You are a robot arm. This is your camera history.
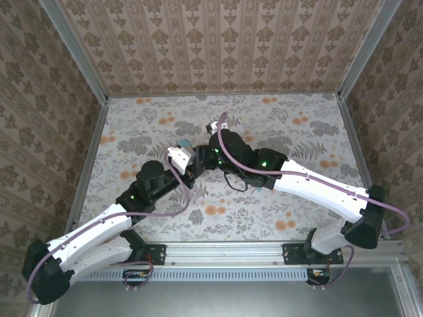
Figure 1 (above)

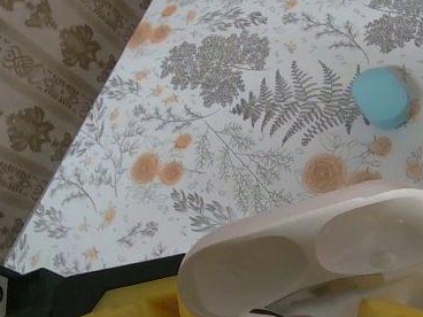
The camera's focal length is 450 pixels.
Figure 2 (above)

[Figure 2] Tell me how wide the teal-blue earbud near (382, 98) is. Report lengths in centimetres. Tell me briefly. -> 4.3cm wide.
